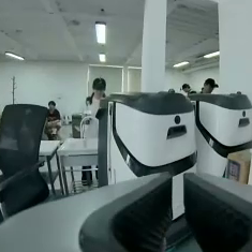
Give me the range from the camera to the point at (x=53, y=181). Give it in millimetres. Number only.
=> 1873
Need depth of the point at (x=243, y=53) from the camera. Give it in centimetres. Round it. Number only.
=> 128
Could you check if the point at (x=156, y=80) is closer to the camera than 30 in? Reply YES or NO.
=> NO
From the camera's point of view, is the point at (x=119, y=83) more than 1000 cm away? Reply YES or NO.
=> NO
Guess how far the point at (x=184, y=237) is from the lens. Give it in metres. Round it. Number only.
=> 1.06
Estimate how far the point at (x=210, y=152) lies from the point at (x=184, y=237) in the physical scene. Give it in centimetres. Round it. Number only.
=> 68
